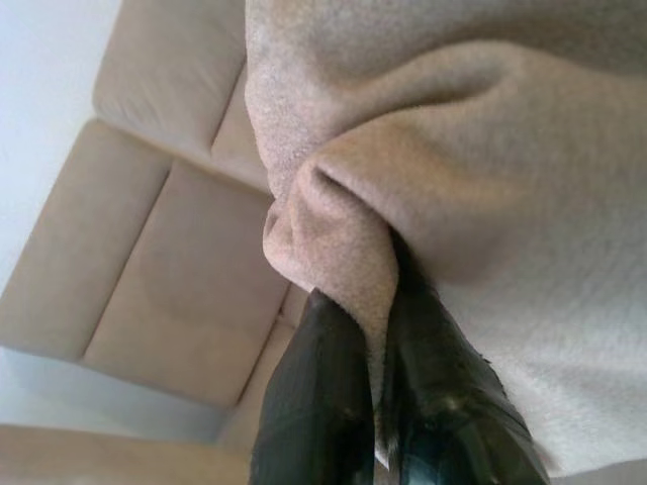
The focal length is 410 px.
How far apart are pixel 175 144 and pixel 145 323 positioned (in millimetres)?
433

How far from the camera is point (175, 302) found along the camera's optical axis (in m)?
0.96

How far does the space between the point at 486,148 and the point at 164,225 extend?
0.98 metres

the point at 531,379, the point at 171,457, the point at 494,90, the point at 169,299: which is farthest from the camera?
the point at 169,299

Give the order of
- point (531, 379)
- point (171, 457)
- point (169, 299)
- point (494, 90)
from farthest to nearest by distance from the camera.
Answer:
point (169, 299) → point (171, 457) → point (531, 379) → point (494, 90)

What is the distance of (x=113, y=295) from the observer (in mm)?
935

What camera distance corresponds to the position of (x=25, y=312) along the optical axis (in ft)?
2.90

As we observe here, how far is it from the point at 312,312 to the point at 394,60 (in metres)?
0.05

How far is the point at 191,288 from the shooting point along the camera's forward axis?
97.4cm

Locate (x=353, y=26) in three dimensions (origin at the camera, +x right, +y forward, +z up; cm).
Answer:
(0.5, 7.1, 3.8)

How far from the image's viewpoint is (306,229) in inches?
3.02

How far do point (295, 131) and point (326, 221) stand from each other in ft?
0.09

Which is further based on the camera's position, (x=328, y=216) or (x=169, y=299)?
(x=169, y=299)

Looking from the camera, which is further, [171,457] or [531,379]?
[171,457]

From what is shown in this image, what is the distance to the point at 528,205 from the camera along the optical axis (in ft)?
0.21

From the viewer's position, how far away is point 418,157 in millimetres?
68

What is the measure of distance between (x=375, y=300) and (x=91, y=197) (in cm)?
99.8

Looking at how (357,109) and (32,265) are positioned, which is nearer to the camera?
(357,109)

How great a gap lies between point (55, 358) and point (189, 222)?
0.42 metres

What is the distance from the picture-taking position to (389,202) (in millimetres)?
69

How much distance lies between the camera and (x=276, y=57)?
8.0 centimetres

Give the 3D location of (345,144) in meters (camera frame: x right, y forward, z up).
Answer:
(0.003, 0.072, 0.017)

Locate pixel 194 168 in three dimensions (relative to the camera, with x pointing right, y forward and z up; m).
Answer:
(-0.311, 0.968, 0.175)
